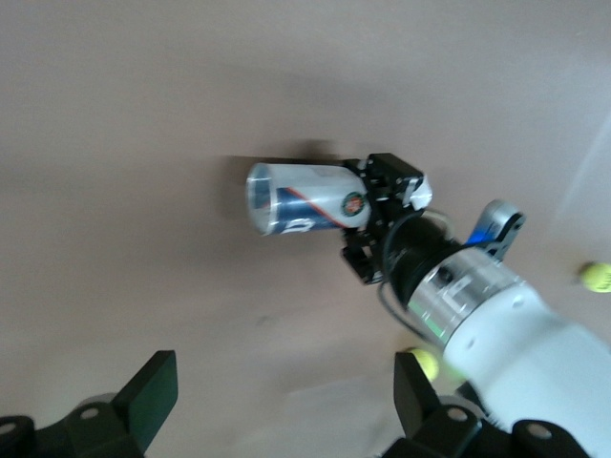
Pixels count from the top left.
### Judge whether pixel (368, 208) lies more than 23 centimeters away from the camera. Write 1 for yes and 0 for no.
1

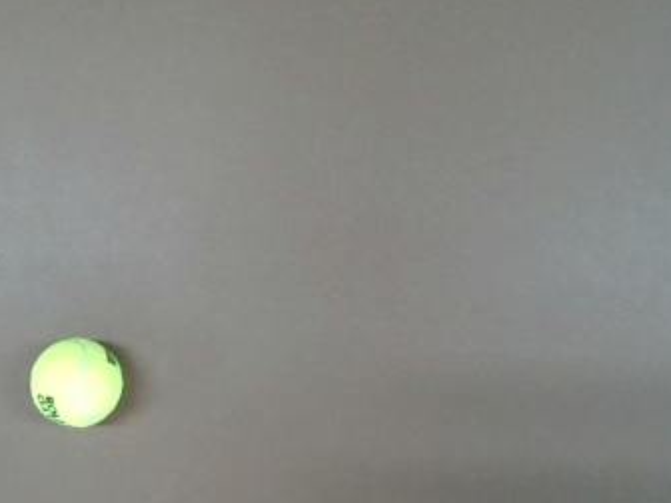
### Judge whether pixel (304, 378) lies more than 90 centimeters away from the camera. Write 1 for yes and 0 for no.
0

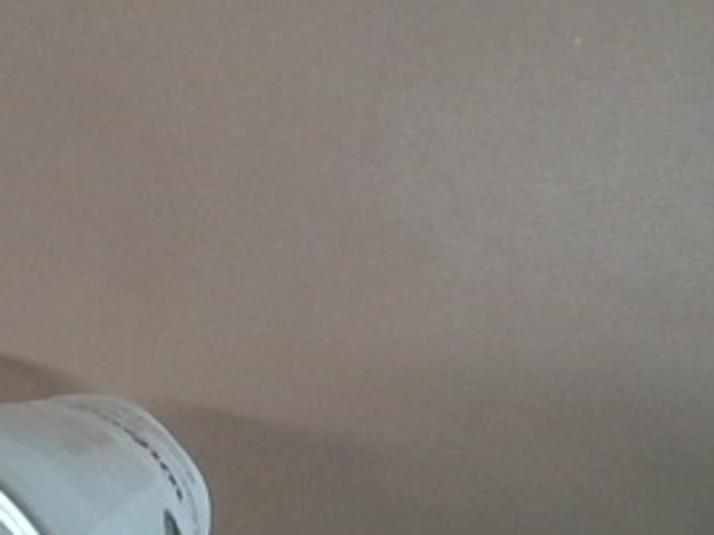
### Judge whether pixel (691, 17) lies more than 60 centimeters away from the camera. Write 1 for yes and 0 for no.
0

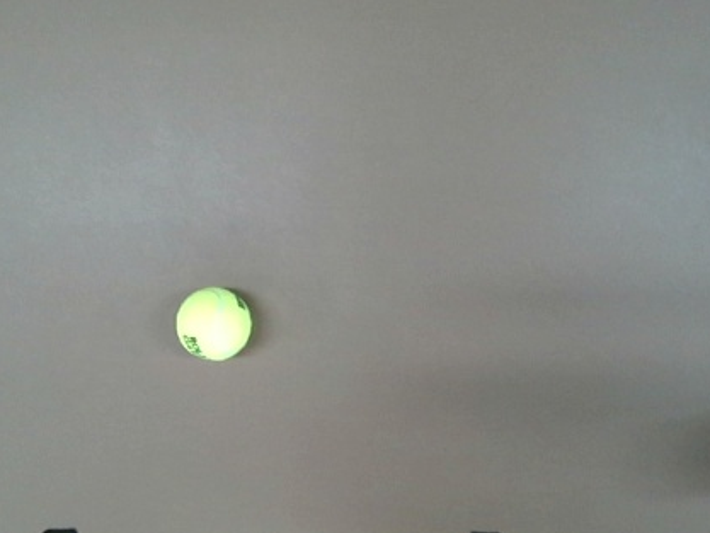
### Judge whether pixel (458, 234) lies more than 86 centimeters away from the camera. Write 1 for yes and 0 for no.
0

